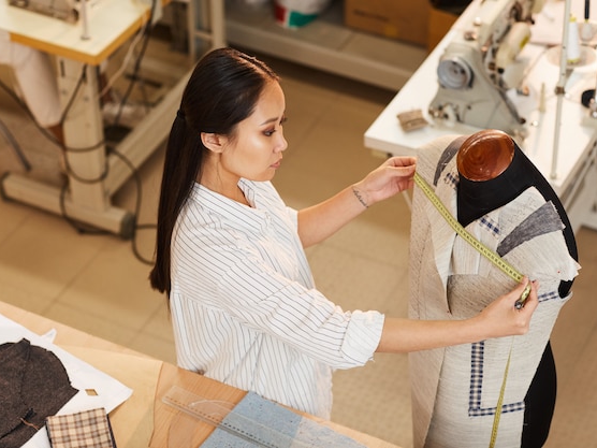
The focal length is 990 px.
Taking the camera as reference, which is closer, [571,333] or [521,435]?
[521,435]

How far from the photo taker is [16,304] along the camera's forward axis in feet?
11.2

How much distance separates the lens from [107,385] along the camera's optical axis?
6.86 feet

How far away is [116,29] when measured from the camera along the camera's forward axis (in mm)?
3237

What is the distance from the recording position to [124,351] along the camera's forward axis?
2.19 m

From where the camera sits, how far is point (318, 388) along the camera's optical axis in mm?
2131

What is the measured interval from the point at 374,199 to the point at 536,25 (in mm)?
1419

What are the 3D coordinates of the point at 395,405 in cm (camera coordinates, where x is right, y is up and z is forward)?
(30, -56, 309)

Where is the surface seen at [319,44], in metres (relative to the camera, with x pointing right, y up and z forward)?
(0.09, 0.79, 4.37)

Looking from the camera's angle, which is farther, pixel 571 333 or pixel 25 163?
pixel 25 163

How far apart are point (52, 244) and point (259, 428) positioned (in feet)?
6.33

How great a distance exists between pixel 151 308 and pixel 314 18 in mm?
1760

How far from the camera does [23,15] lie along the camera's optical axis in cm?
327

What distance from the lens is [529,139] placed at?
2.83m

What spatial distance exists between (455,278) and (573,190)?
4.88 feet

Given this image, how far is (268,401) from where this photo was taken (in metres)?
2.03

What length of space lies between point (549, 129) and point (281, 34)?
1.85 metres

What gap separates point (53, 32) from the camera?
3.21 m

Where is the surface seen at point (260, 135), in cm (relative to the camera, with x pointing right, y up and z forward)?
(-7, 16, 185)

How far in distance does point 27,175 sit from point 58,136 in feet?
0.93

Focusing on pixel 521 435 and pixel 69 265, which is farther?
pixel 69 265

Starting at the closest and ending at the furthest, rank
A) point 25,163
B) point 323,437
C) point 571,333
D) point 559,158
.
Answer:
point 323,437 → point 559,158 → point 571,333 → point 25,163

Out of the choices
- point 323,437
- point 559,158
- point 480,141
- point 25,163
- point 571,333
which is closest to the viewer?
point 480,141
